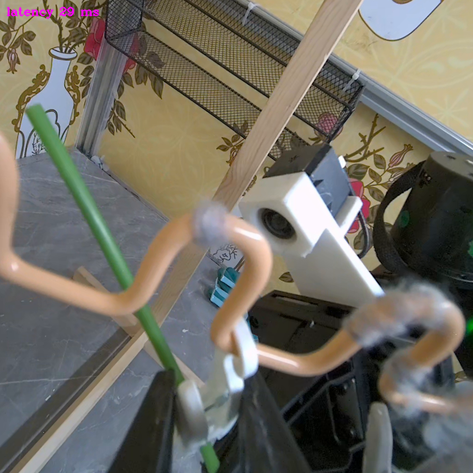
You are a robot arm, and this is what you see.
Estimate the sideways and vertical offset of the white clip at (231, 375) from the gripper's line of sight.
0.8 centimetres right and 1.3 centimetres up should do it.

